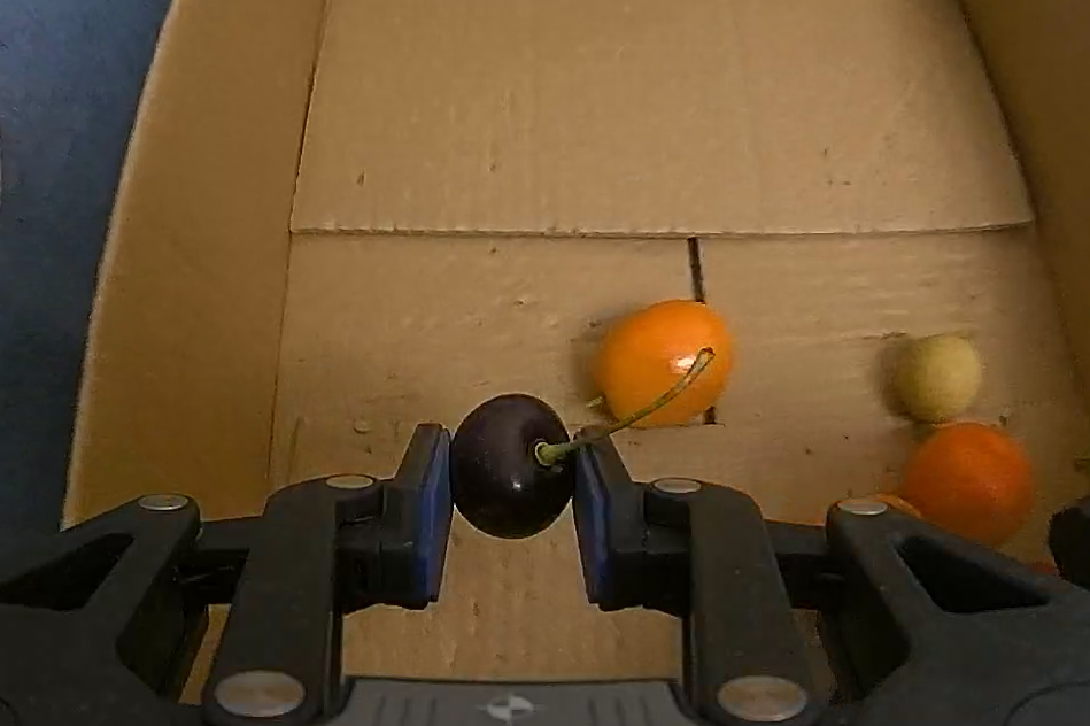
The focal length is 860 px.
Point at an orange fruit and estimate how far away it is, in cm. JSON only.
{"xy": [968, 484], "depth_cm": 20.5}
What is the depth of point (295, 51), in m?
0.287
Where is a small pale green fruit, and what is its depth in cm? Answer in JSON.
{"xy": [934, 377], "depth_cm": 23.3}
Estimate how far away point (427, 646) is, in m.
0.221
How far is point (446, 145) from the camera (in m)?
0.296
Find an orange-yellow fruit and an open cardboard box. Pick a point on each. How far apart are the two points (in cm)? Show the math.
Orange-yellow fruit: pixel (664, 360), depth ≈ 23.4 cm
Open cardboard box: pixel (219, 70), depth ≈ 22.2 cm
Gap across the image ≈ 14.6 cm
Depth gap = 23.4 − 22.2 = 1.2 cm
Straight-line distance = √(gap across the image² + depth gap²) = √(14.6² + 1.2²) = 14.6 cm
